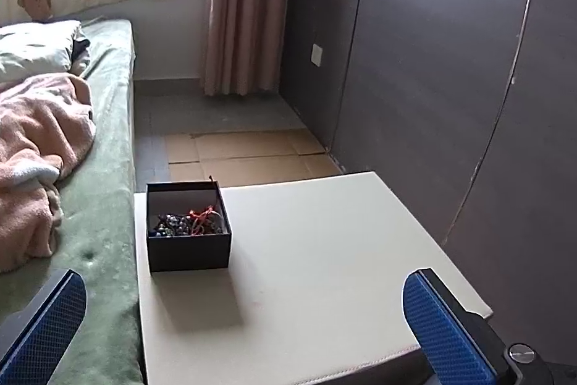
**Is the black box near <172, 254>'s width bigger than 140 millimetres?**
no

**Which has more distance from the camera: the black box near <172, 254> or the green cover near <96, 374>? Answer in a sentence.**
Of the green cover near <96, 374> and the black box near <172, 254>, the camera is farther from the black box.

